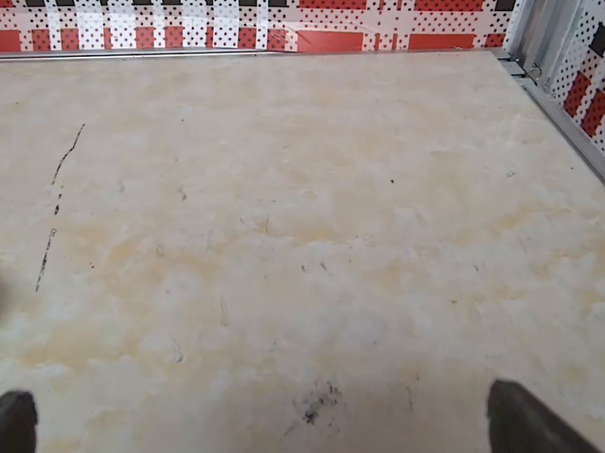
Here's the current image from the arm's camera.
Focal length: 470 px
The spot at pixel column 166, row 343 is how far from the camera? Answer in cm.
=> 23 cm
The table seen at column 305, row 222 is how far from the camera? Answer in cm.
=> 29 cm
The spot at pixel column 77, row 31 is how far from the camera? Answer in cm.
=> 45 cm
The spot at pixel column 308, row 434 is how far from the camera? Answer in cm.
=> 21 cm
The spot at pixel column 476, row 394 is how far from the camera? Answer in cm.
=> 23 cm
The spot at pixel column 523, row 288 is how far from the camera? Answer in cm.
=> 27 cm
